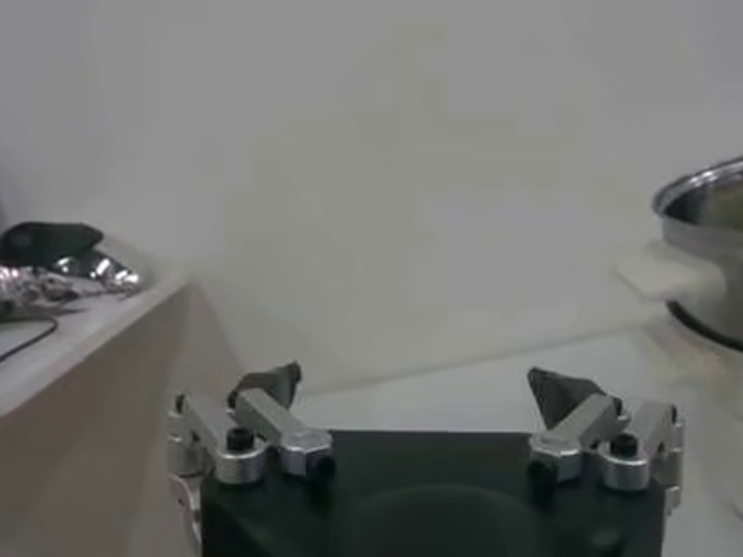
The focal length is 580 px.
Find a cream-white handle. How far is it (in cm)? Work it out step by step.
Pixel: (667, 274)
Edge pixels: (620, 272), (719, 269)
Apparent size = √((719 − 620)² + (272 − 269)²) = 99 px
Physical size ≈ 6.0 cm
Depth = focal length × physical size / apparent size = 580 × 6.0 / 99 = 35.2 cm
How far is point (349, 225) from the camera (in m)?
0.73
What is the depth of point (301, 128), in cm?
70.6
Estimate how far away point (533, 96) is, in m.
0.68
